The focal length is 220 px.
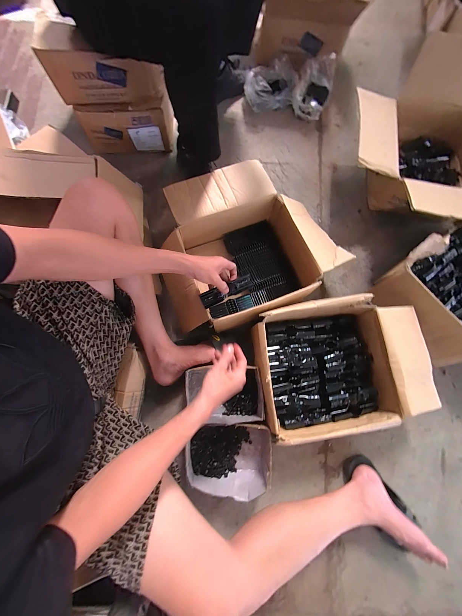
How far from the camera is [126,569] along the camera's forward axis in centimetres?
32.0

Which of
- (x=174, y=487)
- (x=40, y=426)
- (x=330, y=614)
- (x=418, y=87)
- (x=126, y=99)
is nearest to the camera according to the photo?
(x=40, y=426)

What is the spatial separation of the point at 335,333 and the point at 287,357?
16.7cm

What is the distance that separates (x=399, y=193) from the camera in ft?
2.415

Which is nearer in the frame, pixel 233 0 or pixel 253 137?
pixel 233 0

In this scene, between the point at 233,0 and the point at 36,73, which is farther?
the point at 36,73

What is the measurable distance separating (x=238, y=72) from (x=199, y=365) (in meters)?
1.059

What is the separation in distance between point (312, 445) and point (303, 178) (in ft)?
2.894

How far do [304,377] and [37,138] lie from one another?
1191mm

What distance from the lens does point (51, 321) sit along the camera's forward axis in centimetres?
39.7

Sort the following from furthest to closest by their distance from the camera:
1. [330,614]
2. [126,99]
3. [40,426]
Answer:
[126,99], [330,614], [40,426]

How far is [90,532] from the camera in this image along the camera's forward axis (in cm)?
27.0

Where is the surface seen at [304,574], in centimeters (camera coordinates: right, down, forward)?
(18.8, 68.9, 53.6)

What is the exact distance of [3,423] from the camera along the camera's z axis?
0.229m

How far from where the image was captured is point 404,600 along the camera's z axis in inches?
20.89

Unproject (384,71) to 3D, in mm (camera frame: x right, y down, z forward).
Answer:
(635, -973, 1026)

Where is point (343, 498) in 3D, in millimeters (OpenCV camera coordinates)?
(264, 454, 510)

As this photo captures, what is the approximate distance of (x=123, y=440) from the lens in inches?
16.40

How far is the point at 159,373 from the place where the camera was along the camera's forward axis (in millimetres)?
571

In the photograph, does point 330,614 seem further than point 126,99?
No

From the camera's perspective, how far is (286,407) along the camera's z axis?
580 mm

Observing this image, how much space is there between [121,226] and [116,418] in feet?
1.266

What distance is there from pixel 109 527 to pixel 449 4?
73.47 inches
